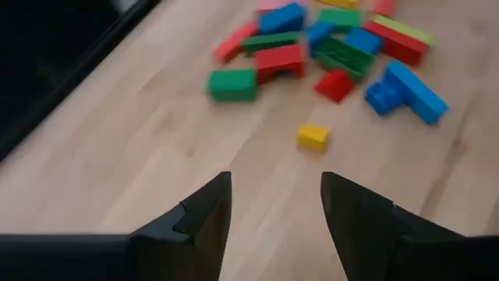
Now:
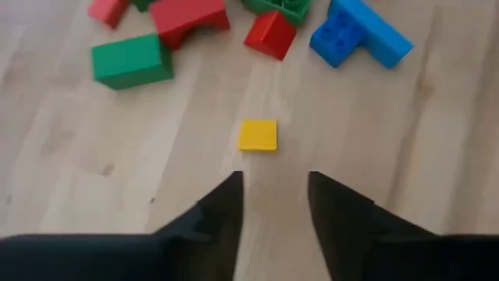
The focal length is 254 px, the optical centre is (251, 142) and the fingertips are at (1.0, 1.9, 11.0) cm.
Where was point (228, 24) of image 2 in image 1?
[304, 74]
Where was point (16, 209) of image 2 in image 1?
[121, 166]
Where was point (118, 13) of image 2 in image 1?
[232, 55]
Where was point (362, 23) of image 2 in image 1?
[406, 84]
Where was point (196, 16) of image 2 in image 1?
[284, 62]
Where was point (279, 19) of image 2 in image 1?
[343, 75]
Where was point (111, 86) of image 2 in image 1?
[215, 96]
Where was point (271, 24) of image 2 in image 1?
[336, 78]
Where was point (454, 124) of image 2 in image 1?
[487, 181]
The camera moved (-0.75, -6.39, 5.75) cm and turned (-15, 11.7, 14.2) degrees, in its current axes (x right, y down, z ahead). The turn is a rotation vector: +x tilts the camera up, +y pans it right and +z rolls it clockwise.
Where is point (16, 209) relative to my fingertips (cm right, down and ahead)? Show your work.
Same point in image 1: (121, 166)
Lens distortion: small
With the camera's turn undone = (121, 166) rotated by (15, -11.7, -14.2) degrees = (52, 141)
Disparity in y = 141 − 209 = -68 px
Pixels from centre = 141 − 142 = -1 px
Depth = (focal length × move down − pixels from centre × move ahead) ÷ disparity = (254 × (-6.39) − (-1) × 5.75) ÷ (-68) = (-1623.06 − (-5.75)) ÷ (-68) = -1617.31 ÷ (-68) = 23.8 cm
Right of the camera ≈ -22.4 cm
Down from the camera ≈ 6.3 cm
Offset = (right, down, depth) − fingertips = (-22.4, 6.3, 23.8) − (1.0, 1.9, 11.0) = (-23.4, 4.4, 12.8) cm
Is that point where the fingertips would close? no
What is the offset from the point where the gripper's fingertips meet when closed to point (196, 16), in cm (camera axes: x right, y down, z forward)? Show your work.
Same point in image 1: (284, 62)
Lens distortion: small
With the camera's turn undone = (284, 62) rotated by (15, -11.7, -14.2) degrees = (201, -19)
Disparity in y = -19 − 16 = -35 px
Pixels from centre = -19 − 142 = -161 px
Depth = (focal length × move down − pixels from centre × move ahead) ÷ disparity = (254 × (-6.39) − (-161) × 5.75) ÷ (-35) = (-1623.06 − (-925.75)) ÷ (-35) = -697.31 ÷ (-35) = 19.9 cm
Right of the camera ≈ -4.3 cm
Down from the camera ≈ -10.1 cm
Offset = (right, down, depth) − fingertips = (-4.3, -10.1, 19.9) − (1.0, 1.9, 11.0) = (-5.3, -12.0, 8.9) cm
Is that point where the fingertips would close? no
